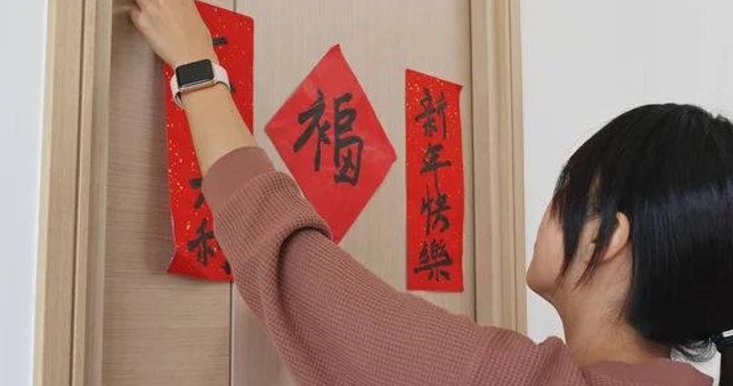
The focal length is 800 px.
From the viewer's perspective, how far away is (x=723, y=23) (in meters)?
1.89

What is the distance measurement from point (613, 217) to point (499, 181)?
1.92 ft

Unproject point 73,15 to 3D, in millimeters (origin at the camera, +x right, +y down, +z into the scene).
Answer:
(-315, -191, 861)

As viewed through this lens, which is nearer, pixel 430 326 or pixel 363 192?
pixel 430 326

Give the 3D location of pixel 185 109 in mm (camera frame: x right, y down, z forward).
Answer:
(-203, -93, 900)

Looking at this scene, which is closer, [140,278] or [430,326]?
[430,326]

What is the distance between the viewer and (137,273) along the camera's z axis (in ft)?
3.10

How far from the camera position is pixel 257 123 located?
109 centimetres

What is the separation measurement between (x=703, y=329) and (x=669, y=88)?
3.49 ft

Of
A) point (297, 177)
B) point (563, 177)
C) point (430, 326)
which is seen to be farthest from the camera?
point (297, 177)

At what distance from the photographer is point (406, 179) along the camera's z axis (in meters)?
1.30

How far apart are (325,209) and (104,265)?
36 cm

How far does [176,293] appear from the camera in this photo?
980 mm

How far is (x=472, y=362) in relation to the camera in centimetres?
69

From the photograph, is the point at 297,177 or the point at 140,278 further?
the point at 297,177

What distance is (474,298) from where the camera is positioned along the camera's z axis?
1403 mm

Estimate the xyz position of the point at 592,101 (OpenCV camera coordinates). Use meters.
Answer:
(0.46, -0.18, 1.62)

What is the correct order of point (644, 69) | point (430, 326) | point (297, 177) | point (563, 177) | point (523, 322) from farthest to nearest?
1. point (644, 69)
2. point (523, 322)
3. point (297, 177)
4. point (563, 177)
5. point (430, 326)

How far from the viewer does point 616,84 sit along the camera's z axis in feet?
5.53

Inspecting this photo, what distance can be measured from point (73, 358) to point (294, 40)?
1.78ft

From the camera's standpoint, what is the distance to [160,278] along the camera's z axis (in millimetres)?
967

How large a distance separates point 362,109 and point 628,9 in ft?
2.65

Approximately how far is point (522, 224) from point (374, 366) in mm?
779
